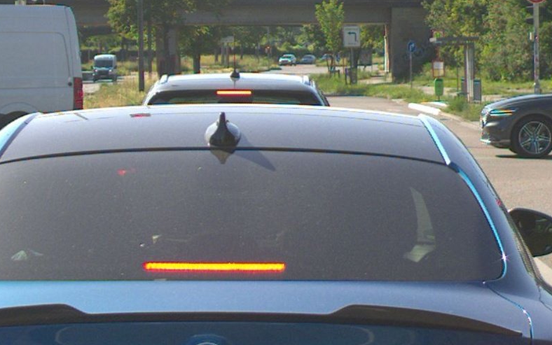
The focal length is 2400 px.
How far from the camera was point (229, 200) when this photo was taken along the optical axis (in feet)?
16.4

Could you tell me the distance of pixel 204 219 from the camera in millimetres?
4704

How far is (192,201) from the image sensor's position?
16.5 feet

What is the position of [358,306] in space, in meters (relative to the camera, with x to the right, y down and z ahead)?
(0.17, 0.27, 4.85)

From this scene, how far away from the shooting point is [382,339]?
4.56 meters

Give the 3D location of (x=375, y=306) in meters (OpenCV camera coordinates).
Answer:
(0.20, 0.27, 4.89)

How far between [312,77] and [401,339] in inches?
470

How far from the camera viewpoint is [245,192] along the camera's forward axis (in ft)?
16.6

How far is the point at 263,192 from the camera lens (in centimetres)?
507

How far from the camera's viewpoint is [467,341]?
4.77m

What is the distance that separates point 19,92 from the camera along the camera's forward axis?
40.3m

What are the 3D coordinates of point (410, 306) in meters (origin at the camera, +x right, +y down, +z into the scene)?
(0.28, 0.27, 4.90)

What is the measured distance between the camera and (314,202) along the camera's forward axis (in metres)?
5.26
